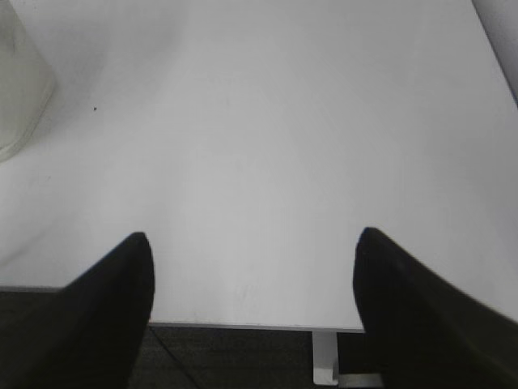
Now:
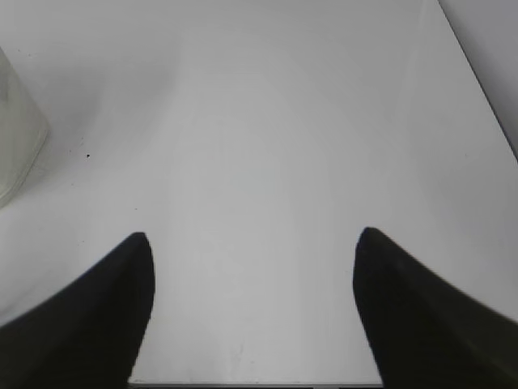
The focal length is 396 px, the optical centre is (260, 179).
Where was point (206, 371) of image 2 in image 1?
[211, 312]
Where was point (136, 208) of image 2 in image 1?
[143, 161]
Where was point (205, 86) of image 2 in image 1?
[210, 40]
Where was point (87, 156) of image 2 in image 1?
[94, 109]
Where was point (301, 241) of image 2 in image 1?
[304, 194]
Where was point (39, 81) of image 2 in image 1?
[44, 33]
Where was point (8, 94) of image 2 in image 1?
[15, 44]
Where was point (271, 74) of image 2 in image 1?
[278, 28]
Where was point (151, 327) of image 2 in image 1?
[159, 272]
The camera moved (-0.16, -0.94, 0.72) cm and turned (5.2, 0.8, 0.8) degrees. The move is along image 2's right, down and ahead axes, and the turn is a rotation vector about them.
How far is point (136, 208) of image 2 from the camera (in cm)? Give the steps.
In image 1: (143, 161)
Lens distortion: small
Corrected for the turn = (143, 161) rotated by (-5.2, -0.8, -0.8) degrees = (137, 199)
Disparity in y = 199 − 208 = -9 px, too small to triangulate
Estimated depth ≈ 39.9 cm
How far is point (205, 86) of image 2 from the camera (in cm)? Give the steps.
In image 1: (210, 40)
Lens distortion: small
Corrected for the turn = (210, 40) rotated by (-5.2, -0.8, -0.8) degrees = (204, 80)
Disparity in y = 80 − 86 = -6 px, too small to triangulate
Estimated depth ≈ 50.3 cm
